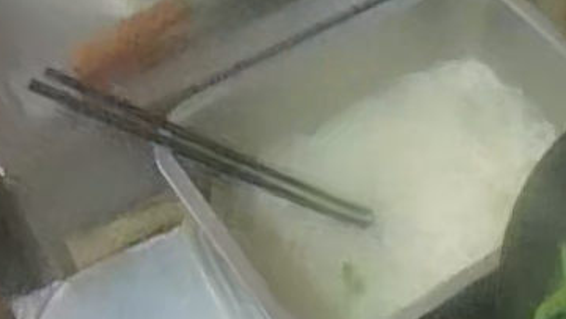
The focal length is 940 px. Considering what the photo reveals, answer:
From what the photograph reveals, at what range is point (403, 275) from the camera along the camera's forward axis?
768 mm

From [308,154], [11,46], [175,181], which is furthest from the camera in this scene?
[11,46]

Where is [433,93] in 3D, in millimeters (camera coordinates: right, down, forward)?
(139, -61, 860)

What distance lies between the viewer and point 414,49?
85.7 centimetres

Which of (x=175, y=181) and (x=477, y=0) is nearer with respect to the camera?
(x=175, y=181)

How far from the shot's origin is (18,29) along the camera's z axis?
910mm

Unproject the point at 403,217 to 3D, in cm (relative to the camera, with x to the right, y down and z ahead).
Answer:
(10.2, 5.0, 79.1)

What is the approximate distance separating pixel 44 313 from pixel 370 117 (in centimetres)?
33.3

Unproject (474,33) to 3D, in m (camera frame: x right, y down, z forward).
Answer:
(0.175, -0.115, 0.848)

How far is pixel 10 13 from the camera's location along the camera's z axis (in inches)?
35.66

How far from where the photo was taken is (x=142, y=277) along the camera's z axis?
2.742 ft

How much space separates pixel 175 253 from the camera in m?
0.843

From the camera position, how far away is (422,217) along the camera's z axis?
792 mm

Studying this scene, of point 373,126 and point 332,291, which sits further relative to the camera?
point 373,126

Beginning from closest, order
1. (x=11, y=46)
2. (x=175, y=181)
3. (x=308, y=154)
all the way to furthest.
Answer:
(x=175, y=181)
(x=308, y=154)
(x=11, y=46)

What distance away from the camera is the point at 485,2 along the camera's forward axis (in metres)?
0.830

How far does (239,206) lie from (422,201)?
15.6cm

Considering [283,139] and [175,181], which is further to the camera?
[283,139]

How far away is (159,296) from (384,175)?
22.3cm

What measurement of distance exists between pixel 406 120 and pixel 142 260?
0.877 feet

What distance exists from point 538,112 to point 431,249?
175 mm

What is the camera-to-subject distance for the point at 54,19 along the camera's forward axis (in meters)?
0.945

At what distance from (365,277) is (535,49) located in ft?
0.847
